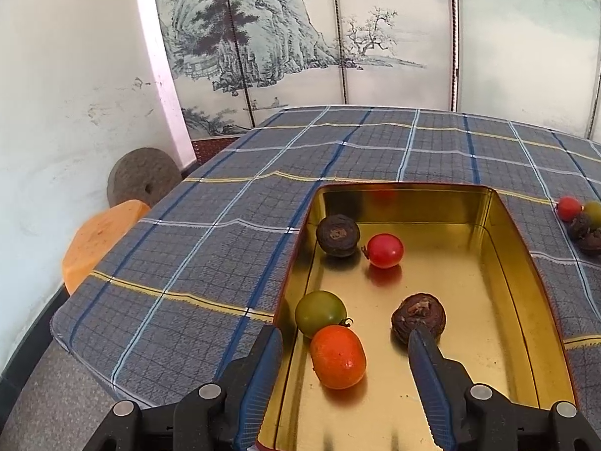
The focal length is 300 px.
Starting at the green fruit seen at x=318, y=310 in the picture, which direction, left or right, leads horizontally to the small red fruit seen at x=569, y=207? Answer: Right.
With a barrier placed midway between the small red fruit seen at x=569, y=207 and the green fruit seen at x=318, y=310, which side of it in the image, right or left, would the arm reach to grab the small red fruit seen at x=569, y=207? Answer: Right.
